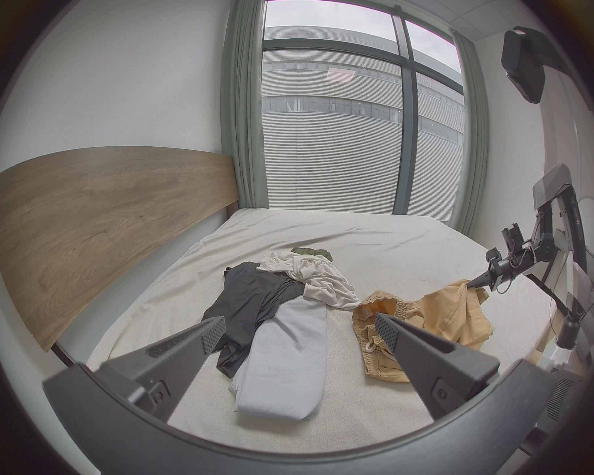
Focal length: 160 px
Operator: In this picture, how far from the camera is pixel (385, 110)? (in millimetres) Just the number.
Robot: 1169
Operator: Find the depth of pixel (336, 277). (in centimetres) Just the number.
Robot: 47.4
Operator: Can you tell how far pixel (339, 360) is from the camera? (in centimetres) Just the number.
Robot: 28.6
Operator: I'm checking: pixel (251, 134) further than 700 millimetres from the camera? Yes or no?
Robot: yes
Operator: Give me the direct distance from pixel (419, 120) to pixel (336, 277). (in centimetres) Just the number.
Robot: 177.1
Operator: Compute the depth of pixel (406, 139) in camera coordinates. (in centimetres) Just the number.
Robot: 121.8
